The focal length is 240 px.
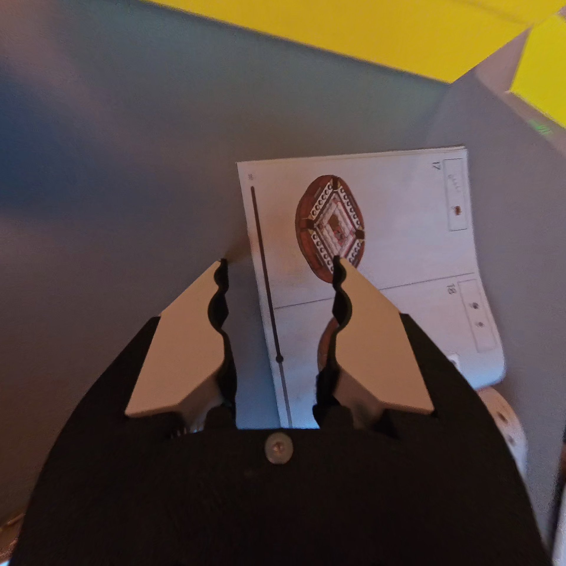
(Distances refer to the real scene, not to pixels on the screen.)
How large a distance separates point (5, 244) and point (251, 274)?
0.134 m

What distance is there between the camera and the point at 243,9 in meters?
0.137

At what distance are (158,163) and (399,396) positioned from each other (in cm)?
16.8

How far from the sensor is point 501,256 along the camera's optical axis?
0.196 m

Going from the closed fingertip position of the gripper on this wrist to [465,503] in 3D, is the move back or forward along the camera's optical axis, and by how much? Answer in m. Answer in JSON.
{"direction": "back", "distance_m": 0.110}

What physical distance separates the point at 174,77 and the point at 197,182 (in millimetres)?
62

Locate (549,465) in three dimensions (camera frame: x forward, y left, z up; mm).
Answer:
(214, -240, -165)

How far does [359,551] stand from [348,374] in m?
0.036

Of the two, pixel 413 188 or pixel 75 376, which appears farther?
pixel 413 188

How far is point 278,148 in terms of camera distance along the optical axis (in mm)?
157

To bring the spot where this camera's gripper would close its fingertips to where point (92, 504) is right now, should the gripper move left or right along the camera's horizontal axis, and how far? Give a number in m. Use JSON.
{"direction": "left", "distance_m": 0.033}

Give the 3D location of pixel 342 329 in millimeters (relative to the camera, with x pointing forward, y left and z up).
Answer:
(87, -22, -17)

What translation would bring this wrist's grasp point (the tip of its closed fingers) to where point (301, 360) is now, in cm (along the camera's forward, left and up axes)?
(1.2, -1.4, -6.7)

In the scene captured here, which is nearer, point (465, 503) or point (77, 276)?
point (465, 503)

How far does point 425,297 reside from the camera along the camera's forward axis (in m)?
0.181

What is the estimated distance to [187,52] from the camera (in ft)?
0.470

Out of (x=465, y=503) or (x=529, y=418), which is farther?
(x=529, y=418)

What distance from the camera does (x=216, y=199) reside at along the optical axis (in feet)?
0.494

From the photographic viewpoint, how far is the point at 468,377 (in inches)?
7.26

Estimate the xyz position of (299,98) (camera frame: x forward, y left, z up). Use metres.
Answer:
(0.159, -0.011, 0.123)

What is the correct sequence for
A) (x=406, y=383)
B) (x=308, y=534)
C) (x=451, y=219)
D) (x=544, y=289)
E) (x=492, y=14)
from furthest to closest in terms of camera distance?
(x=544, y=289)
(x=451, y=219)
(x=492, y=14)
(x=406, y=383)
(x=308, y=534)

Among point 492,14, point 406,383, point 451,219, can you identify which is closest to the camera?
point 406,383

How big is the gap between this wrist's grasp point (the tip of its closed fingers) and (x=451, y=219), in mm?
142

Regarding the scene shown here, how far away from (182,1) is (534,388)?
1.253 feet

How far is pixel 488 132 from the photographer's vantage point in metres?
0.190

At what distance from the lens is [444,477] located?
0.151 ft

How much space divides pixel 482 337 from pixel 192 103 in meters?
0.263
